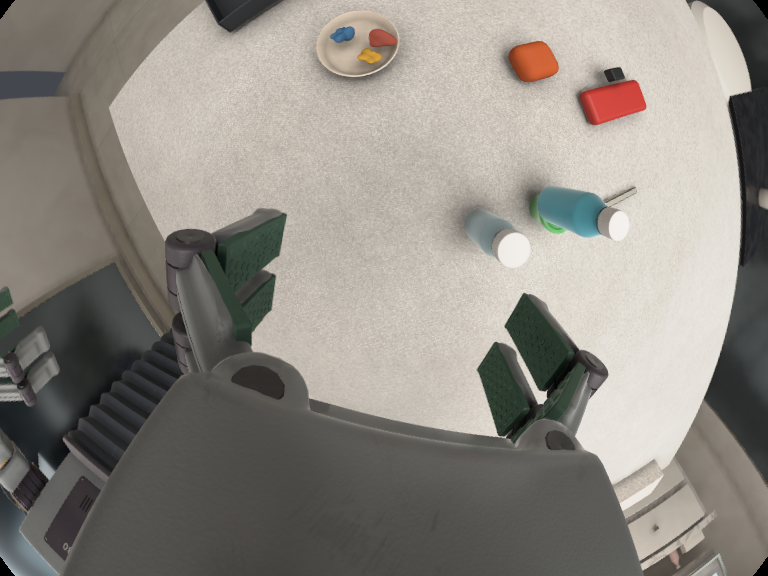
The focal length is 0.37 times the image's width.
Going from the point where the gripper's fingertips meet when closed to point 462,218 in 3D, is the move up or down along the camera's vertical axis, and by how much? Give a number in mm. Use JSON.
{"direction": "up", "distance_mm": 94}

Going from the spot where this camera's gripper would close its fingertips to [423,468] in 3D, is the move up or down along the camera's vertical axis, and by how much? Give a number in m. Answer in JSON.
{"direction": "down", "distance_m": 0.017}

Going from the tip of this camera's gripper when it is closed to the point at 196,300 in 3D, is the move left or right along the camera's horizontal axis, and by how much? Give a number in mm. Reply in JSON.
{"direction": "left", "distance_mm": 47}

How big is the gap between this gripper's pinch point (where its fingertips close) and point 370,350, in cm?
31.3

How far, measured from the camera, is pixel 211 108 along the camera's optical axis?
286 millimetres

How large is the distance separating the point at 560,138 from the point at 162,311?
1.808 metres

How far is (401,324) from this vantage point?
1.333 ft

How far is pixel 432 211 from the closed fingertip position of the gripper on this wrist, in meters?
0.241

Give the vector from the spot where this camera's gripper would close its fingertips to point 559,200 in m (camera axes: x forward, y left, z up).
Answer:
(0.103, -0.168, 0.092)

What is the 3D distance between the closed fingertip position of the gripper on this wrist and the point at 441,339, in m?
0.305

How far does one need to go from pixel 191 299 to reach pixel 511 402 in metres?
0.120

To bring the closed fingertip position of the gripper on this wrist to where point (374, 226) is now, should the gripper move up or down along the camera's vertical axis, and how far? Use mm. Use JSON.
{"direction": "up", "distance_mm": 84}

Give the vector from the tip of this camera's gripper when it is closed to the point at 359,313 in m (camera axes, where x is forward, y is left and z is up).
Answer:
(0.273, 0.040, -0.030)

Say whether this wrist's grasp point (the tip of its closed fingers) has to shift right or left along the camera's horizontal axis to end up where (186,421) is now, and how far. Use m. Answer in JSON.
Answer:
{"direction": "left", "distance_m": 0.028}

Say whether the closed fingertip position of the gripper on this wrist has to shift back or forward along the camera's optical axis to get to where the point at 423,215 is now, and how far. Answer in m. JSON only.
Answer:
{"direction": "forward", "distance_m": 0.214}

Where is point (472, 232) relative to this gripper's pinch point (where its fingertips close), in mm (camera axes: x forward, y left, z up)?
(173, -95, 68)

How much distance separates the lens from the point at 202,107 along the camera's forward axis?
28.5 centimetres

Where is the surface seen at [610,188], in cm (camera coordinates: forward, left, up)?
(30.4, -33.4, 14.7)

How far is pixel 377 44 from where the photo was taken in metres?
0.228

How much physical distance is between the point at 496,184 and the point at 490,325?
0.671ft
